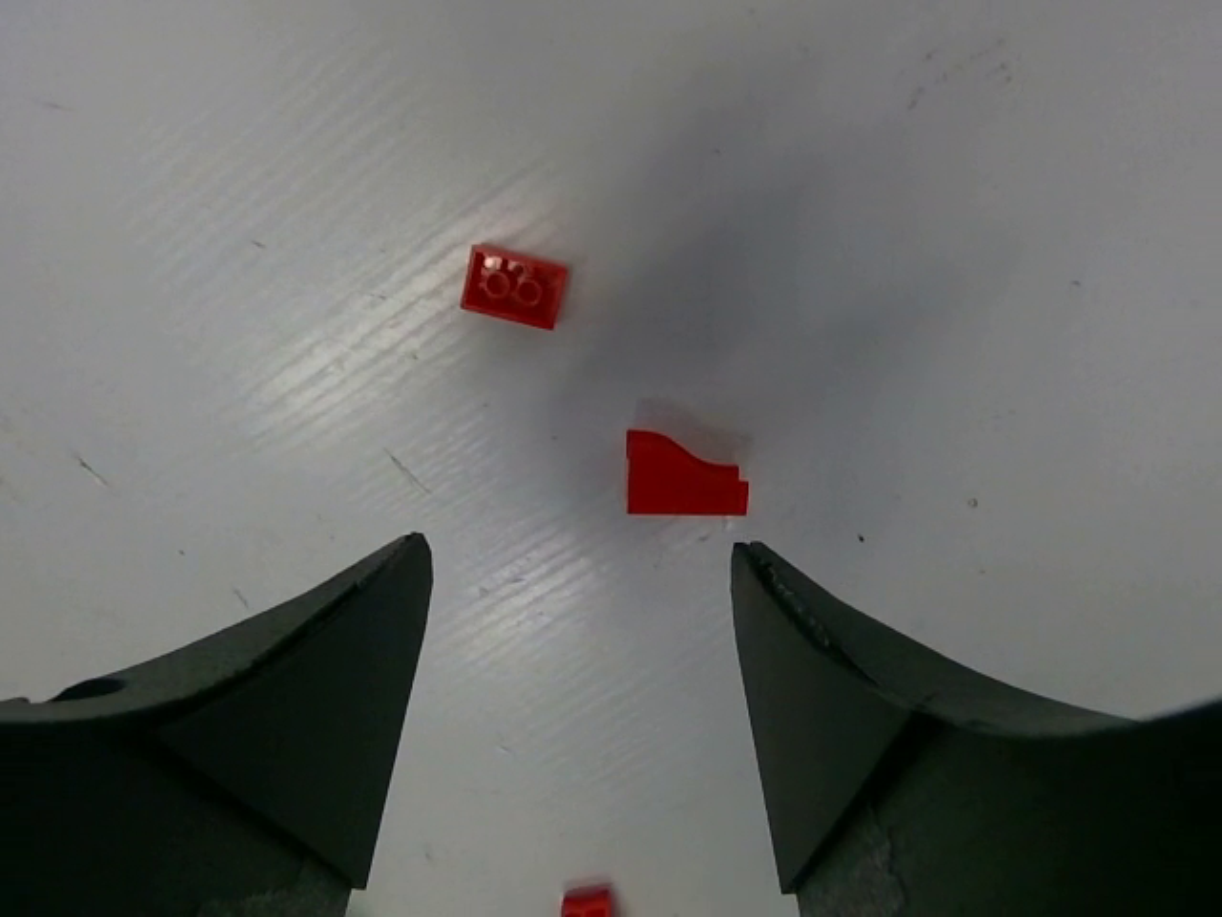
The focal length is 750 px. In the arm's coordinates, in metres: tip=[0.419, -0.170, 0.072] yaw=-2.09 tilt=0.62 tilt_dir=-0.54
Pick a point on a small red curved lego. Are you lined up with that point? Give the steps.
Small red curved lego: pixel (673, 482)
Spot straight below the gripper: (586, 469)
Offset right in the picture ≈ 0.023 m
Offset up in the picture ≈ 0.000 m
Picture right, in the arm's axes = (cos(yaw), sin(yaw)) = (cos(-2.09), sin(-2.09)) = (-0.496, -0.868)
Picture up, in the arm's axes = (-sin(yaw), cos(yaw)) = (0.868, -0.496)
Move = offset right × picture right + offset up × picture up = 0.023 × (-0.496, -0.868) + 0.000 × (0.868, -0.496) = (-0.011, -0.020) m
Goal = tip + move = (0.419, -0.170) + (-0.011, -0.020) = (0.408, -0.190) m
Distance to move = √((-0.011)² + (-0.020)²) = 0.023 m
Lined up (within 0.02 m)? 0.023 ≥ 0.02, so no
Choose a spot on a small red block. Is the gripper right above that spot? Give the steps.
Small red block: pixel (516, 287)
Spot straight below the gripper: (586, 469)
Offset right in the picture ≈ -0.017 m
Offset up in the picture ≈ 0.049 m
Picture right, in the arm's axes = (cos(yaw), sin(yaw)) = (cos(-2.09), sin(-2.09)) = (-0.496, -0.868)
Picture up, in the arm's axes = (-sin(yaw), cos(yaw)) = (0.868, -0.496)
Move = offset right × picture right + offset up × picture up = -0.017 × (-0.496, -0.868) + 0.049 × (0.868, -0.496) = (0.051, -0.010) m
Goal = tip + move = (0.419, -0.170) + (0.051, -0.010) = (0.470, -0.180) m
Distance to move = √(0.051² + (-0.010)²) = 0.052 m
Lined up (within 0.02 m)? 0.052 ≥ 0.02, so no
